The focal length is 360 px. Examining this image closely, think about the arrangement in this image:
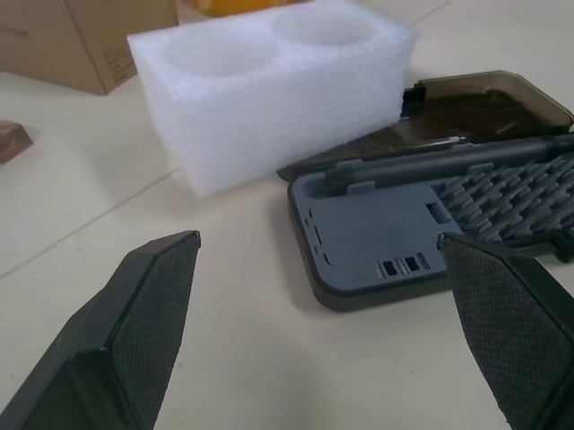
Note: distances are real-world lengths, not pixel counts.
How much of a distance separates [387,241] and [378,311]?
3.2 cm

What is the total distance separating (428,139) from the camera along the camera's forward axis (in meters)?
0.239

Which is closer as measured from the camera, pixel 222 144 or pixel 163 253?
pixel 163 253

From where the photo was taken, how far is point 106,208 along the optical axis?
20.9 cm

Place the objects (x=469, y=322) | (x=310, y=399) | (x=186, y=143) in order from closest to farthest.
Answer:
(x=469, y=322), (x=310, y=399), (x=186, y=143)

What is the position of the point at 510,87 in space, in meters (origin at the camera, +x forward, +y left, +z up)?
(0.273, -0.175, 0.101)

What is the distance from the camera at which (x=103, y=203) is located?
21.1 centimetres

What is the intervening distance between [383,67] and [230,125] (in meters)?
0.095

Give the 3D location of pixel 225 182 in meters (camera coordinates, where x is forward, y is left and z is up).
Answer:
(0.192, 0.033, 0.018)

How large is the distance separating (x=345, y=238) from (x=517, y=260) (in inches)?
3.78

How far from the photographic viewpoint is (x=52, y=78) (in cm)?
30.7

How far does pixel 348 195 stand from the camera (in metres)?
0.185

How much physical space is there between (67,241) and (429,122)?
0.242 m

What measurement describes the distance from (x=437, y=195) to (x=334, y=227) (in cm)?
5.9

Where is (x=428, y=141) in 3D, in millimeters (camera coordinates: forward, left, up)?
(234, -94, 49)

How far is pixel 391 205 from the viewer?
0.591 ft

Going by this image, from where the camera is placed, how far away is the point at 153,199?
0.213m

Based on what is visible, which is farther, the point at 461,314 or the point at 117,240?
the point at 117,240

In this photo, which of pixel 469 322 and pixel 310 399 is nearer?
pixel 469 322

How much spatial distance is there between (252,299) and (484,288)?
108mm

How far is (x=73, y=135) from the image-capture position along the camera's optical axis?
10.32 inches

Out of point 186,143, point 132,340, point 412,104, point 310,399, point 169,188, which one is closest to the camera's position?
point 132,340

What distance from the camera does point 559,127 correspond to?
0.771 feet
